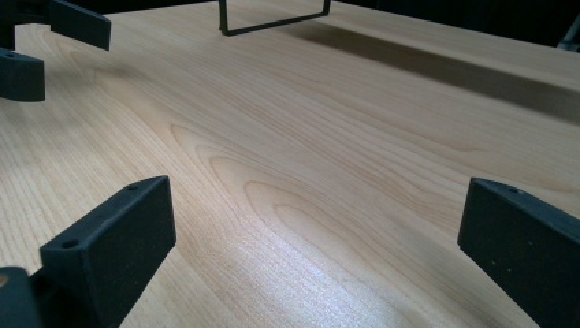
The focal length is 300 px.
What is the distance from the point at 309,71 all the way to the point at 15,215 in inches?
13.97

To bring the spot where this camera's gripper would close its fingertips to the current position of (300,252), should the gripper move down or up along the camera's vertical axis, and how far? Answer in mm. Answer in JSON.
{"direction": "down", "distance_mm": 47}

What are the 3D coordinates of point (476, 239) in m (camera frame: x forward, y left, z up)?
(0.089, -0.056, -0.023)

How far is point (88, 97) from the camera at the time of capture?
0.324 meters

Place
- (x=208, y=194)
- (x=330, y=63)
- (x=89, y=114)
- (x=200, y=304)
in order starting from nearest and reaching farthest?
(x=200, y=304), (x=208, y=194), (x=89, y=114), (x=330, y=63)

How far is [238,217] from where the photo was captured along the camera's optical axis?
0.200 meters

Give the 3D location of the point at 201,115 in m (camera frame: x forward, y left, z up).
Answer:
(0.308, 0.091, 0.050)

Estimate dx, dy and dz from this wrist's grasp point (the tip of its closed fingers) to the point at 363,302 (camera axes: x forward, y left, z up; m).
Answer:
(0.045, -0.030, -0.068)

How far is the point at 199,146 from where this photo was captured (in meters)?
0.263

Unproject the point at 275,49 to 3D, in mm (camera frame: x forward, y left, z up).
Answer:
(499, 23, 191)

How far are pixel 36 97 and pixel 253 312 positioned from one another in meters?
0.262

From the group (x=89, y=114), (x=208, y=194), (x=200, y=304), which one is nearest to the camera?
(x=200, y=304)

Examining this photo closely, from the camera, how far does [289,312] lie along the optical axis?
5.96 inches

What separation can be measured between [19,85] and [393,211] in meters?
0.315

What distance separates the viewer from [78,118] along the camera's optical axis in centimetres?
28.9

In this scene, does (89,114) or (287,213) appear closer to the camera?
(287,213)

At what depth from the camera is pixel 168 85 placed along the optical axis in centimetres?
36.2

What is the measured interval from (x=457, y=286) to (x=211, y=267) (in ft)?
0.463

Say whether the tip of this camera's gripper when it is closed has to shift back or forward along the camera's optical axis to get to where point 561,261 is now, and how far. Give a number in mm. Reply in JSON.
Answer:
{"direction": "back", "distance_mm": 45}

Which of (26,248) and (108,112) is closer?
(26,248)

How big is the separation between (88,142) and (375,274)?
0.255 metres

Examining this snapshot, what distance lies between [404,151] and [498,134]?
4.79 inches

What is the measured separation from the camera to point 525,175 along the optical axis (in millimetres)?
257

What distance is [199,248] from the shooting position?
0.179 metres

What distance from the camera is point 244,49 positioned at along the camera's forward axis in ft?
1.604

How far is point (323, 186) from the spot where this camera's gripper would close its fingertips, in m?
0.120

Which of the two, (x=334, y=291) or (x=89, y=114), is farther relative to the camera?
(x=89, y=114)
